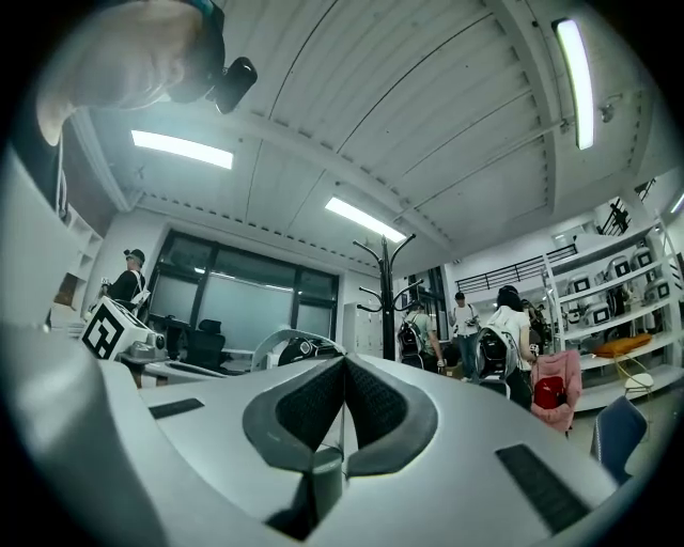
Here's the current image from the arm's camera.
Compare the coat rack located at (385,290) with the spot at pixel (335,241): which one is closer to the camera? the coat rack located at (385,290)
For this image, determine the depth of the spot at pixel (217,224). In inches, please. around 89.1 in
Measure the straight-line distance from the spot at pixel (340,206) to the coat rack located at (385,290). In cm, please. around 121.6 cm
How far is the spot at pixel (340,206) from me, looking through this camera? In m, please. around 1.586 m
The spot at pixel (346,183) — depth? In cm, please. around 168.9 cm
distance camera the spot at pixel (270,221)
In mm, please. around 2386 mm
